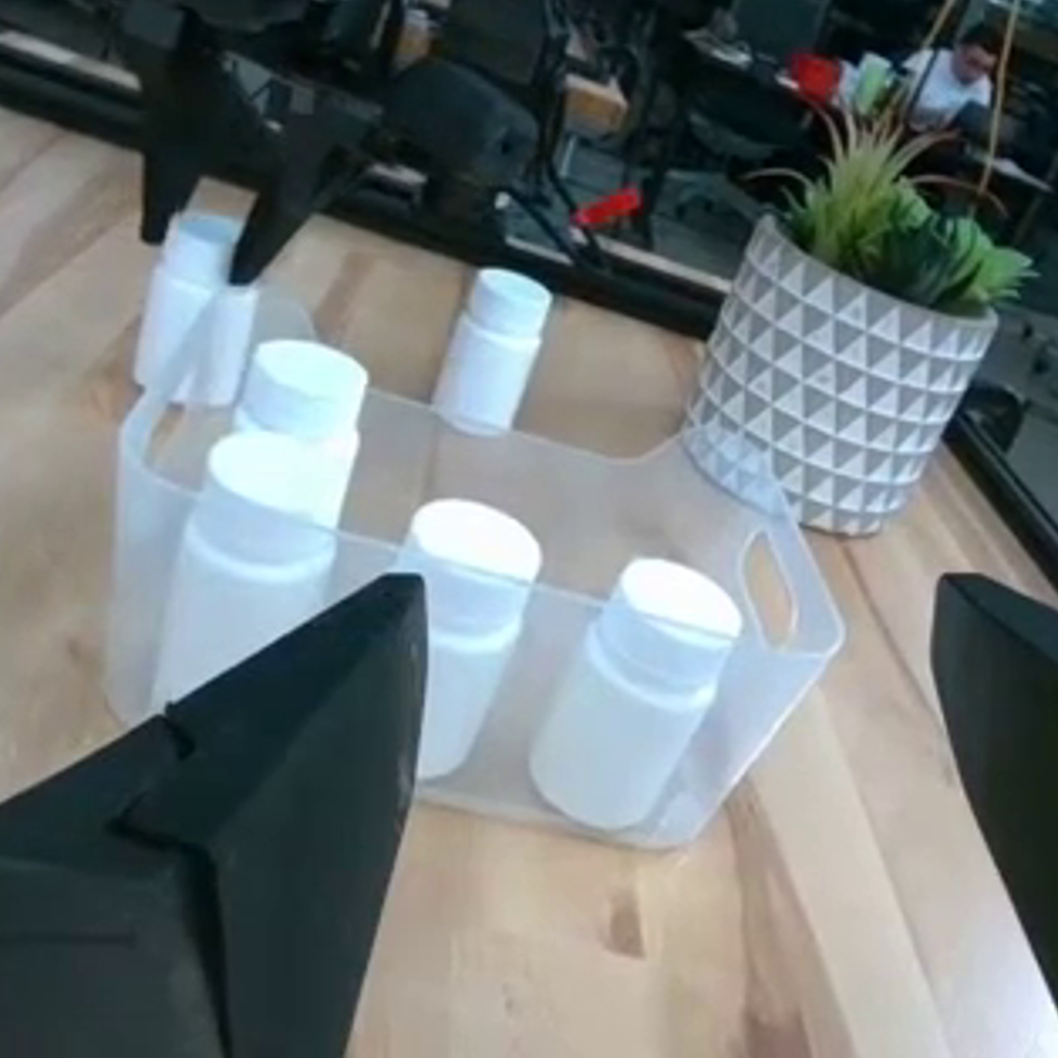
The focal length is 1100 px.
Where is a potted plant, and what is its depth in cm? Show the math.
Location: (860, 318)
Opposite edges: (743, 262), (969, 382)
Size in pixels = √((969 - 743)² + (382 - 262)²) = 256 px
Actual size ≈ 12.5 cm
Distance from the camera = focal length · actual size / size in pixels = 1100 · 12.5 / 256 = 53.7 cm
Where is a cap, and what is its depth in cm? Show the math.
Location: (308, 385)
Opposite edges: (248, 381), (361, 399)
Size in pixels = √((361 - 248)² + (399 - 381)²) = 114 px
Actual size ≈ 3.0 cm
Distance from the camera = focal length · actual size / size in pixels = 1100 · 3.0 / 114 = 28.9 cm
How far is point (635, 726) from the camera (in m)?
0.294
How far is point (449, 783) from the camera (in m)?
0.304
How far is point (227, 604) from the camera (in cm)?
27.0
